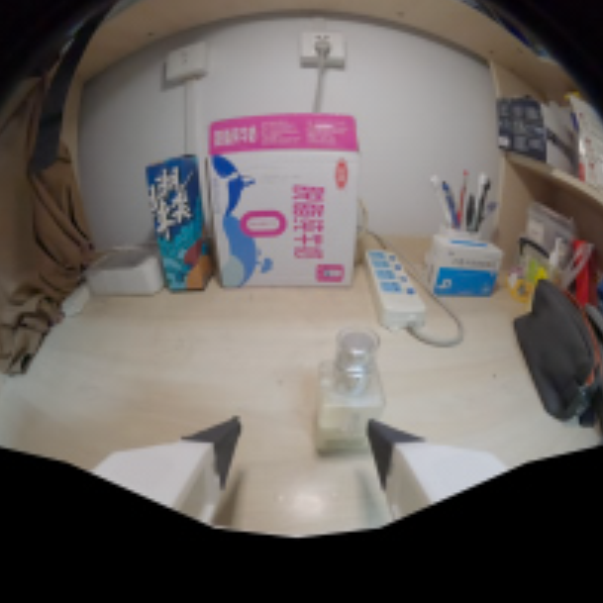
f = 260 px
From where this photo was taken, how far away is the pale wooden desktop seen at (188, 357)?
Answer:
29.8 cm.
Let me know the depth of the surface at (224, 518).
Answer:
14.1 cm.
Tell me how far into the scene the surface at (265, 236) sits, measured from the camera.
Answer:
38.6 cm.
Judging from the image, how far is the surface at (343, 224) from the pale wooden desktop seen at (188, 357)?
Answer:
28.5 cm.
Tell me how far it is between the surface at (334, 286) and the surface at (245, 340).
Answer:
18.0 cm.
Give me the range from the camera to the surface at (343, 224).
Answer:
37.3 cm.
need distance the surface at (289, 96) to the surface at (224, 518)
Answer:
64.6 cm.
Compute the depth of the surface at (245, 340) in camera coordinates.
Answer:
32.7 cm.
